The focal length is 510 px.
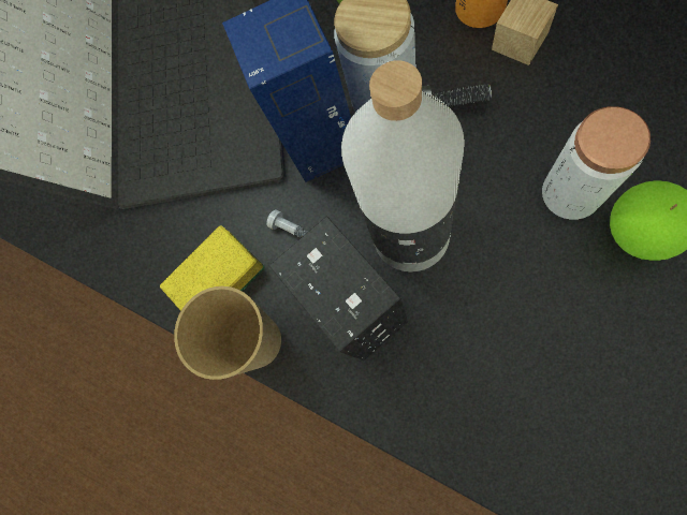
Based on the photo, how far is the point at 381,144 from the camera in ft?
1.08

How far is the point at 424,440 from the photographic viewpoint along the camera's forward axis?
0.54 m

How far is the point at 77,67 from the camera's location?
64.7 centimetres

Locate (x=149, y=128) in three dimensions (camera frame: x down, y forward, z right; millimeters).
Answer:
(-168, 668, -252)

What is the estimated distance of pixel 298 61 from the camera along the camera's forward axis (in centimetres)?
42.8

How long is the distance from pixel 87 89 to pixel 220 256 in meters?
0.29

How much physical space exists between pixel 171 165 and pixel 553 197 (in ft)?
1.49

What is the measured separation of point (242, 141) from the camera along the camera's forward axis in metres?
0.64

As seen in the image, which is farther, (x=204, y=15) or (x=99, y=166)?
(x=204, y=15)

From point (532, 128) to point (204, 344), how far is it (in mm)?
444

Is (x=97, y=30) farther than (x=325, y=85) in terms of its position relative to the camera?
Yes

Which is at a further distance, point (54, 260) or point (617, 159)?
point (54, 260)

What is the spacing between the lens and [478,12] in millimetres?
610

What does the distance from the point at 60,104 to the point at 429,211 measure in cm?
48.5

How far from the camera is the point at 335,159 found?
604 millimetres

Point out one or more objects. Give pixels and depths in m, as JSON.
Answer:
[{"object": "sponge", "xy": [213, 268], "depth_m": 0.583}, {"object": "jar", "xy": [596, 161], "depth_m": 0.439}, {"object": "bottle", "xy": [405, 167], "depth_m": 0.337}, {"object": "cube", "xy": [523, 28], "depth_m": 0.579}]

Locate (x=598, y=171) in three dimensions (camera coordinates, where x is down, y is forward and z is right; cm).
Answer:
(-7.5, 44.8, 22.2)

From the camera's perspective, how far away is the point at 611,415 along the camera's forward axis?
51.7 centimetres
